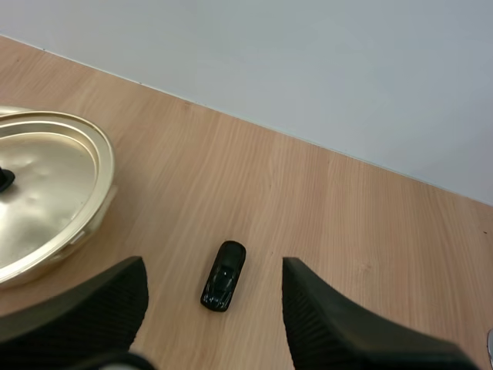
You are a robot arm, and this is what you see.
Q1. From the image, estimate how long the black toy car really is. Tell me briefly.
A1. Looks like 2.6 inches.

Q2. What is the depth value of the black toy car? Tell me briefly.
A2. 10.9 inches, roughly.

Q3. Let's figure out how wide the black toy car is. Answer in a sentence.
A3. I'd say 1.1 inches.

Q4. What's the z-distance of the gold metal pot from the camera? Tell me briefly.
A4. Around 9.3 inches.

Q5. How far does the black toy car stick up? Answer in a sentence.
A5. It's 0.8 inches tall.

